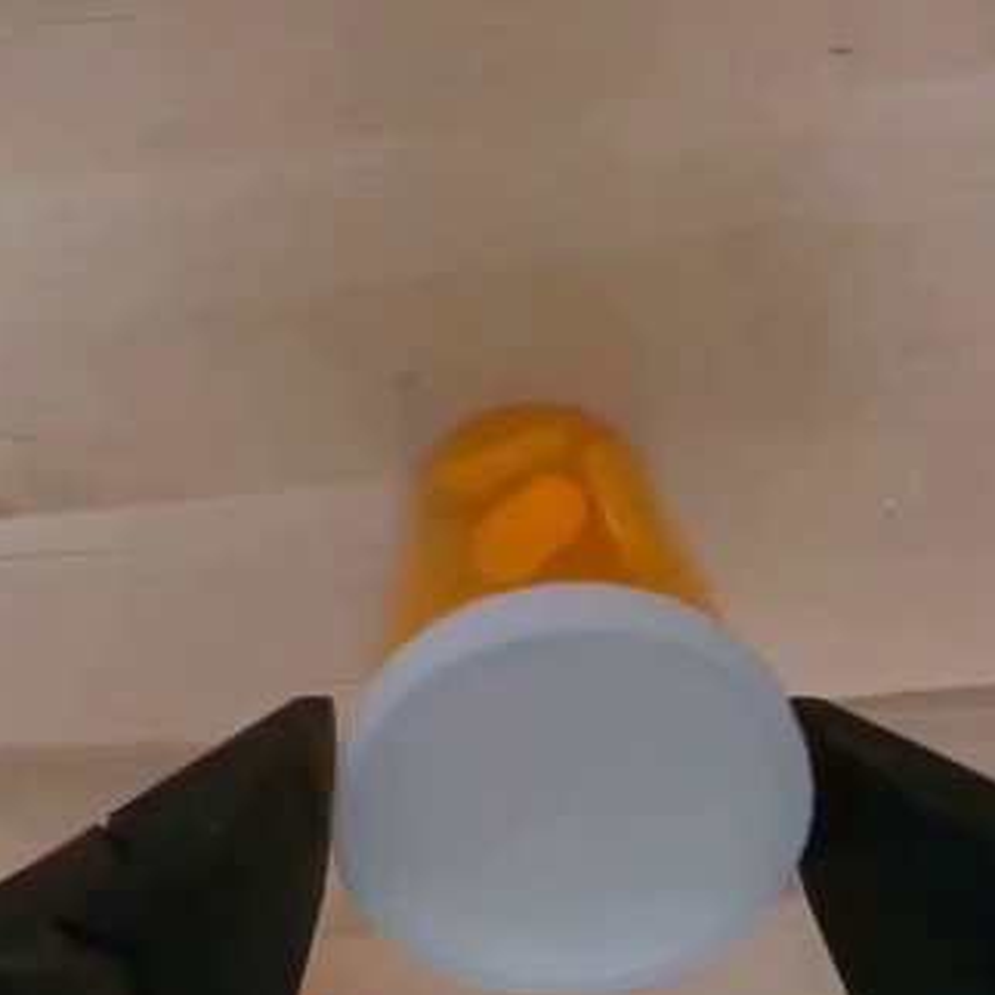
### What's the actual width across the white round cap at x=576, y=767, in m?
0.04

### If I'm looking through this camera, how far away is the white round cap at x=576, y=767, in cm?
9

